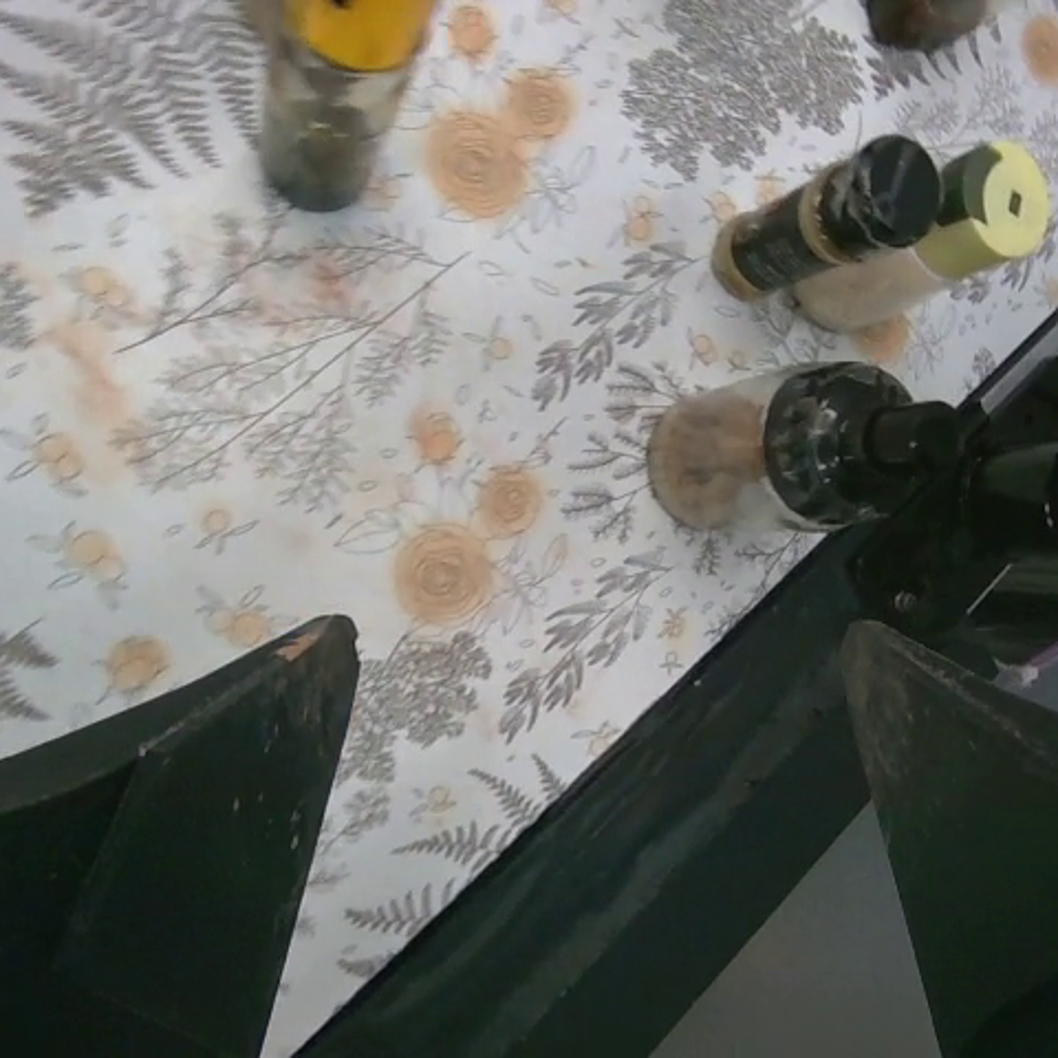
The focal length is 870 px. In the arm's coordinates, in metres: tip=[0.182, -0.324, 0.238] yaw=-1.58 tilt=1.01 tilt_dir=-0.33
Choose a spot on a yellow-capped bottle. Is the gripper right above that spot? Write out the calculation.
Yellow-capped bottle: pixel (338, 89)
Going straight down, the gripper lands at: (362, 606)
Gap right in the picture ~ -0.030 m
Gap up in the picture ~ 0.149 m
Picture right, in the arm's axes = (cos(yaw), sin(yaw)) = (cos(-1.58), sin(-1.58)) = (-0.009, -1.000)
Picture up, in the arm's axes = (-sin(yaw), cos(yaw)) = (1.000, -0.009)
Move = gap right * picture right + gap up * picture up = -0.030 * (-0.009, -1.000) + 0.149 * (1.000, -0.009) = (0.149, 0.029) m
Target = tip + move = (0.182, -0.324) + (0.149, 0.029) = (0.331, -0.295) m
Length of the move = sqrt(0.149**2 + 0.029**2) = 0.152 m
Lined up (within 0.02 m)? 0.152 >= 0.02, so no
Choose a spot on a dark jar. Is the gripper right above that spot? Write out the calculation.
Dark jar: pixel (779, 448)
Going straight down, the gripper lands at: (362, 606)
Gap right in the picture ~ 0.124 m
Gap up in the picture ~ 0.058 m
Picture right, in the arm's axes = (cos(yaw), sin(yaw)) = (cos(-1.58), sin(-1.58)) = (-0.009, -1.000)
Picture up, in the arm's axes = (-sin(yaw), cos(yaw)) = (1.000, -0.009)
Move = gap right * picture right + gap up * picture up = 0.124 * (-0.009, -1.000) + 0.058 * (1.000, -0.009) = (0.057, -0.125) m
Target = tip + move = (0.182, -0.324) + (0.057, -0.125) = (0.239, -0.449) m
Length of the move = sqrt(0.057**2 + (-0.125)**2) = 0.137 m
Lined up (within 0.02 m)? 0.137 >= 0.02, so no
